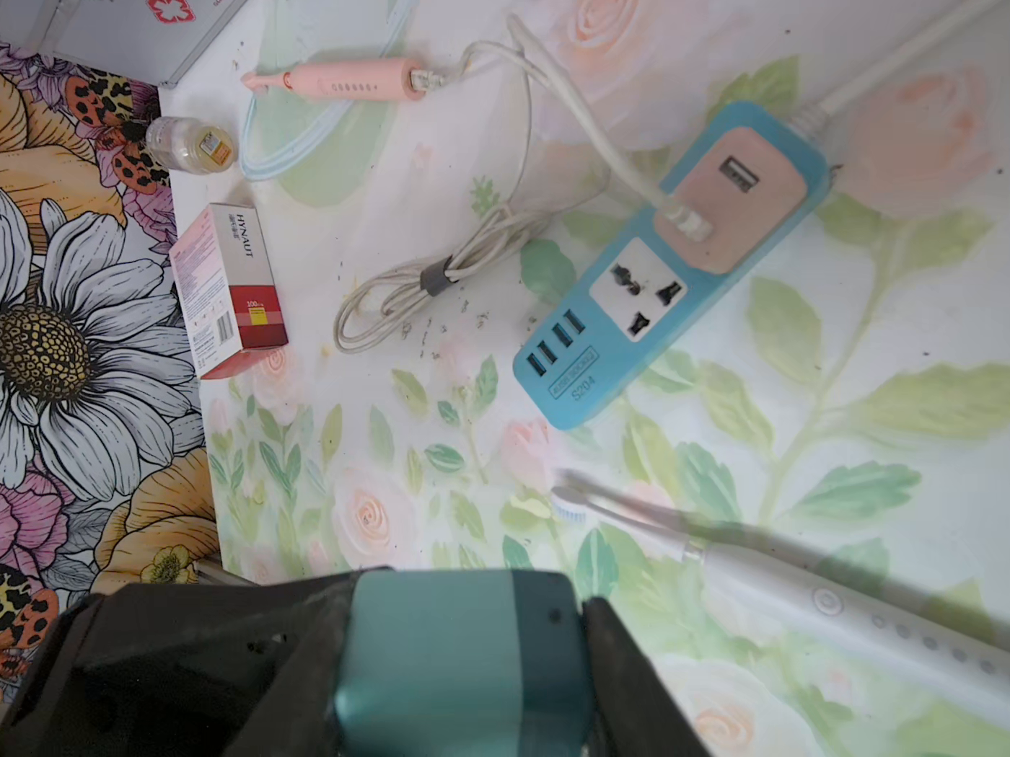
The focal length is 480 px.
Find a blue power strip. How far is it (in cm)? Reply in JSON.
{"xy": [581, 358], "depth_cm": 25.1}
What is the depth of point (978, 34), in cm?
17.6
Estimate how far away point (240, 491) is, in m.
0.545
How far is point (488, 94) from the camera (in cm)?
30.3
